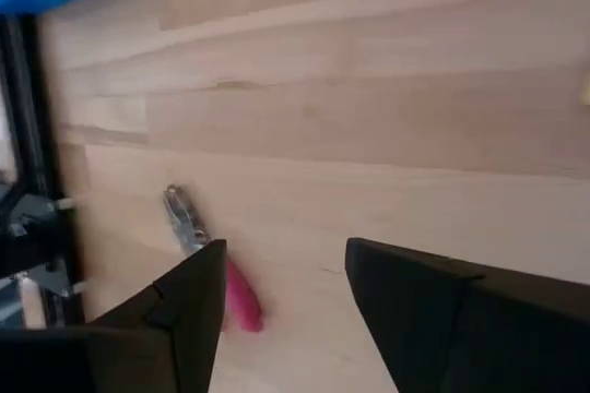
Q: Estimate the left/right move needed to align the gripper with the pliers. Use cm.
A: 6.6 left
